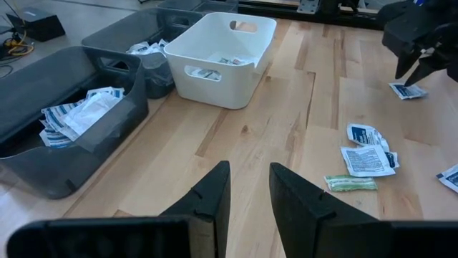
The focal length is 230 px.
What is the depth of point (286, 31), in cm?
57.5
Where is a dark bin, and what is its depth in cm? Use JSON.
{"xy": [53, 82], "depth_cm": 33.0}
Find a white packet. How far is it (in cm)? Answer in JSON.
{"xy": [366, 160], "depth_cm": 28.8}
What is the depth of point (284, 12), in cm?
63.7
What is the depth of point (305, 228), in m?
0.07
